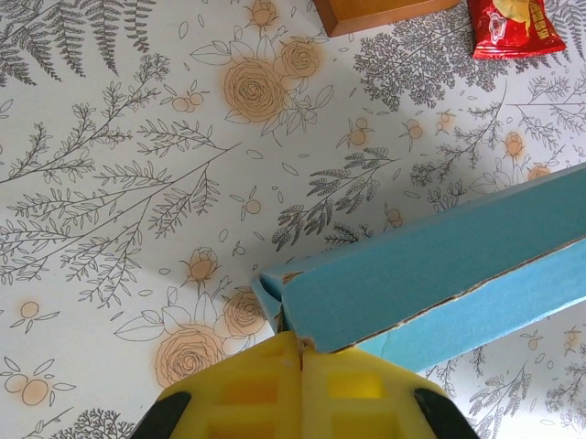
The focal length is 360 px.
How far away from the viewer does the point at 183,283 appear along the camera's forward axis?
8.22 inches

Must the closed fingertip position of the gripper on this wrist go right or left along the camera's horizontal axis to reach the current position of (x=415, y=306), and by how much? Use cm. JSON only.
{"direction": "right", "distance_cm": 2.6}

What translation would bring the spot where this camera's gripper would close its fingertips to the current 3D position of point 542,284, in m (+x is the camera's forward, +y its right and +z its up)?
(0.003, 0.066, 0.017)

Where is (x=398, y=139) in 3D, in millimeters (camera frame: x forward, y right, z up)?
(260, 75, 59)

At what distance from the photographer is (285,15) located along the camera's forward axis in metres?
0.25

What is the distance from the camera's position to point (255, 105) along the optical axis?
0.764 ft

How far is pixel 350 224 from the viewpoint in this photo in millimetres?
242

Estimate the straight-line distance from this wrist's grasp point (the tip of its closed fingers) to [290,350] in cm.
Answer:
1.5

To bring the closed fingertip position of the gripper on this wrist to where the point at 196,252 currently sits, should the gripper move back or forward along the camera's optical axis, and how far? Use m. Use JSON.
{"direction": "forward", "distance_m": 0.119}

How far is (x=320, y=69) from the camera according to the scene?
24.9 centimetres

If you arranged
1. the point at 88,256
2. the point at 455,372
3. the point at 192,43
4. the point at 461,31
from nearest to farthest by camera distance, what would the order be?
the point at 88,256, the point at 192,43, the point at 455,372, the point at 461,31

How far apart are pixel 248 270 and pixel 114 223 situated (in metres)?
0.08

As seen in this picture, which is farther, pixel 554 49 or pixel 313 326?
pixel 554 49

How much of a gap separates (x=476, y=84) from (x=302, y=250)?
0.653ft

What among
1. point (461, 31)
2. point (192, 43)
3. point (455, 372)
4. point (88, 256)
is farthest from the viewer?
point (461, 31)

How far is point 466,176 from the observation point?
0.27 m

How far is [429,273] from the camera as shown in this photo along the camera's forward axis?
9.1cm

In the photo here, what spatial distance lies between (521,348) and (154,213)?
0.28 meters

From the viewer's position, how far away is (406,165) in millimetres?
259

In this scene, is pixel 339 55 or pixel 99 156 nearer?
pixel 99 156

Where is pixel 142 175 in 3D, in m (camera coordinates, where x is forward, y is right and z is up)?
(0.209, -0.091, 0.026)

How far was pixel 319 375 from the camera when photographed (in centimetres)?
6.9

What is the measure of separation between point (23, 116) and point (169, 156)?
0.262 ft

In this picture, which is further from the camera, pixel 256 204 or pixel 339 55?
pixel 339 55

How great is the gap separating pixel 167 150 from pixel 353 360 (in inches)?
7.14

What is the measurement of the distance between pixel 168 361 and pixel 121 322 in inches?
1.35

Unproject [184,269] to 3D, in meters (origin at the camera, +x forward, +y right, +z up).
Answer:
(0.210, -0.066, -0.029)
